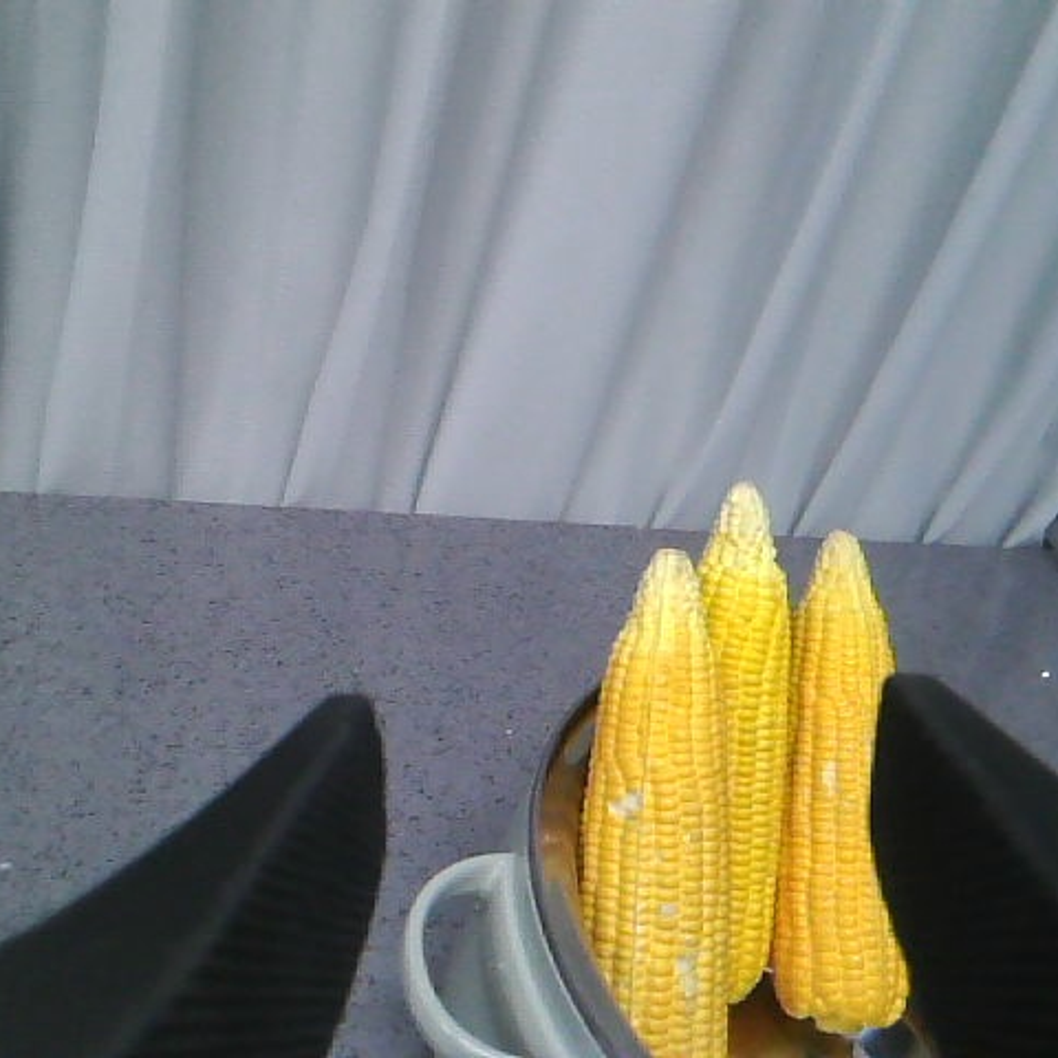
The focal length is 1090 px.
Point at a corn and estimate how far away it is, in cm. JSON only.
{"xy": [657, 783], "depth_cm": 34.6}
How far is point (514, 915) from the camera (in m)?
0.319
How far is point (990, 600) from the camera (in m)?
0.872
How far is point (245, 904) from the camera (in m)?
0.079
